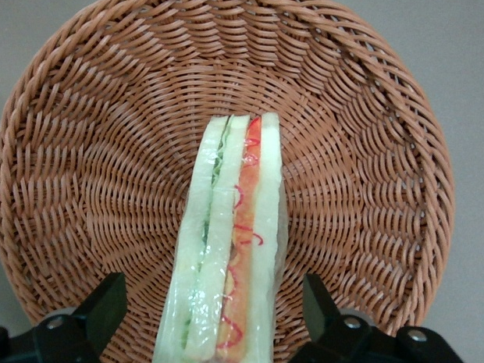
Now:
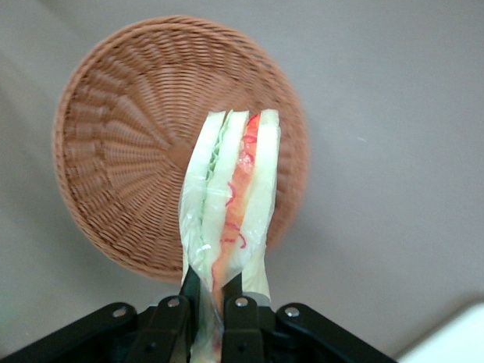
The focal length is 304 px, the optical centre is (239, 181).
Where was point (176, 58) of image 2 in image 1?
[217, 49]
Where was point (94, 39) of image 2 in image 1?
[77, 6]
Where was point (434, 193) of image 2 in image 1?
out of view
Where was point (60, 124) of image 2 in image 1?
[5, 148]
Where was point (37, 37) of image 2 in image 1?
out of view
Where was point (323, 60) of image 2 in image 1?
[458, 74]
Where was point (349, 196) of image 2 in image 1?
[469, 289]
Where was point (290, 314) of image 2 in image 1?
on the gripper
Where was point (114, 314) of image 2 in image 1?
on the gripper
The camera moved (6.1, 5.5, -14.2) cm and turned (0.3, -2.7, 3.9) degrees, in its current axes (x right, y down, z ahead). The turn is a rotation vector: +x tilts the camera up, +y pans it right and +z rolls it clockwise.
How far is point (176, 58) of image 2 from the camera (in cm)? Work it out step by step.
Match in image 1: (217, 49)
Lens distortion: small
With the camera's turn undone = (217, 49) rotated by (-0.3, 2.7, -3.9) degrees = (223, 53)
Disparity in x = 223 - 176 = 47 px
Pixels from centre = 223 - 239 = -16 px
Depth = (focal length * move right - pixels from centre * move ahead) / disparity = (304 * 6.1 - (-16) * (-14.2)) / 47 = (1854.4 - 227.2) / 47 = 1627.2 / 47 = 34.6 cm
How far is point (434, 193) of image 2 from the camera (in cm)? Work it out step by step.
Match in image 1: out of view, so can't triangulate
Depth by eye ≈ 35.4 cm
